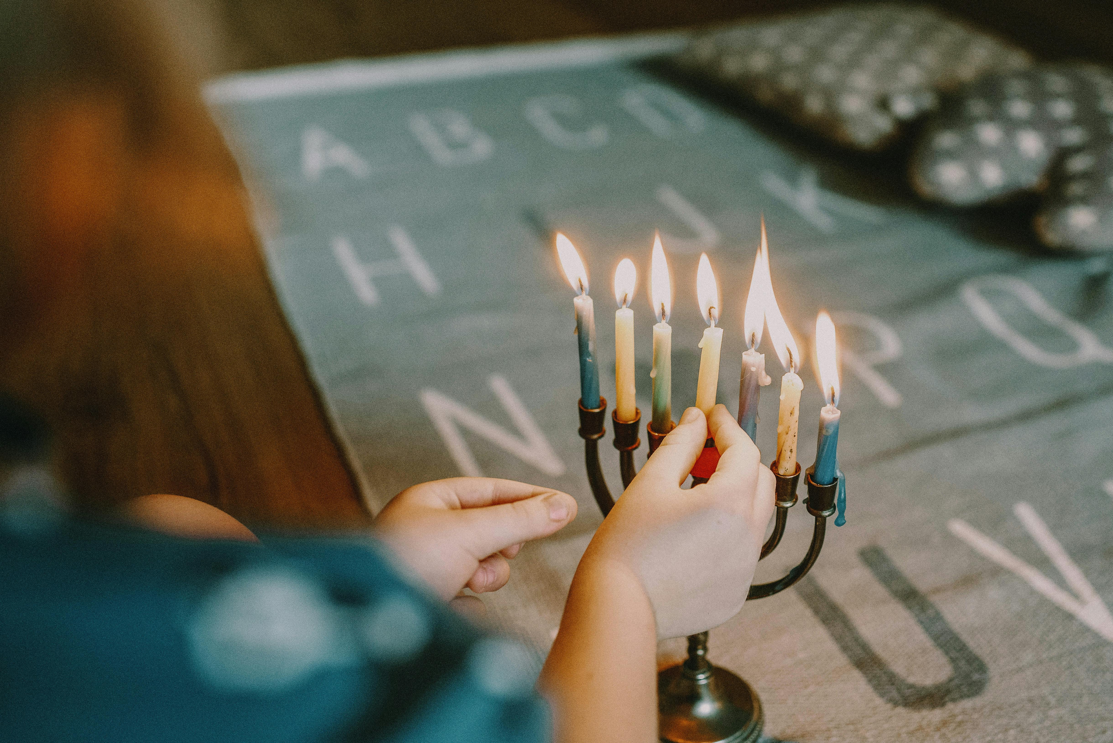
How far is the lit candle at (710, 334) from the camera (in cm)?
43.7
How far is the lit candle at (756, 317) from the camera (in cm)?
42.4
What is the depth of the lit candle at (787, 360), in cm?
41.2
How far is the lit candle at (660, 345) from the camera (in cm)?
44.5
